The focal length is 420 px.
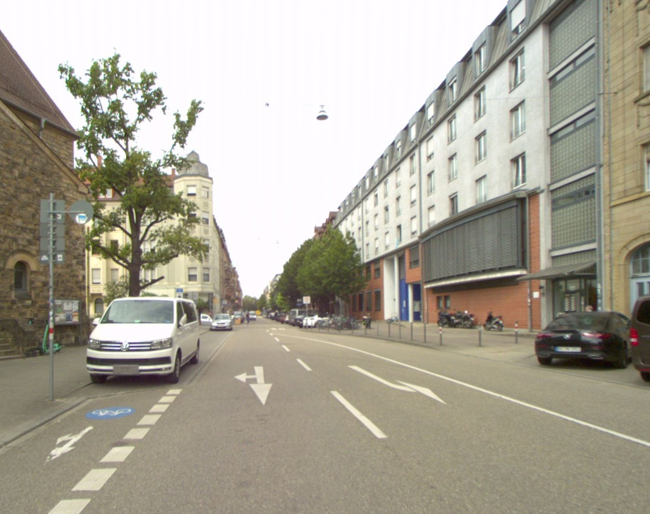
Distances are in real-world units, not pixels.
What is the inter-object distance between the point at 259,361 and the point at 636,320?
946 cm

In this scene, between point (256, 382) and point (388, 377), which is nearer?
point (256, 382)

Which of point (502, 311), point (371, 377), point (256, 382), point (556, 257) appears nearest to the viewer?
point (256, 382)

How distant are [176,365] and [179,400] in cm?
111

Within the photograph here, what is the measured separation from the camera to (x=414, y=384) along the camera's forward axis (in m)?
9.60

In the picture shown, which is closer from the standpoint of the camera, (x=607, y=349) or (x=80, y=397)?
(x=80, y=397)

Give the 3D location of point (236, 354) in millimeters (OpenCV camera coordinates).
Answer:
(-3544, 3794, 15684)

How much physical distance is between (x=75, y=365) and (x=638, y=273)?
2087cm

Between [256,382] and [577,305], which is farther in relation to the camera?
[577,305]

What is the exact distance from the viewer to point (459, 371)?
1214 centimetres

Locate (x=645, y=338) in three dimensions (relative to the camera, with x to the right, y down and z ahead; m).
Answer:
(6.07, 1.67, 9.25)

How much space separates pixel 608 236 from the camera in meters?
19.6

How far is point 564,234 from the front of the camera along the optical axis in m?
22.6

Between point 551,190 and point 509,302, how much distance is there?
6.20 metres

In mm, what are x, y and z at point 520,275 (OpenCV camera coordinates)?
(10120, 1209, 24720)

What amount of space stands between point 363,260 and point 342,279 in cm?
912

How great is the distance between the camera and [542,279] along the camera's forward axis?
69.0ft

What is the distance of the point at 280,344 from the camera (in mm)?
20220

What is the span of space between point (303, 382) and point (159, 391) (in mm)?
3259

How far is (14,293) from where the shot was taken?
528 inches

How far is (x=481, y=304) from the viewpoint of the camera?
93.8 ft

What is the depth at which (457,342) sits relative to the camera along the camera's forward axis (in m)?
20.5

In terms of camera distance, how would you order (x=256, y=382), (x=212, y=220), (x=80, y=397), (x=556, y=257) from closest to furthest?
(x=80, y=397)
(x=256, y=382)
(x=556, y=257)
(x=212, y=220)
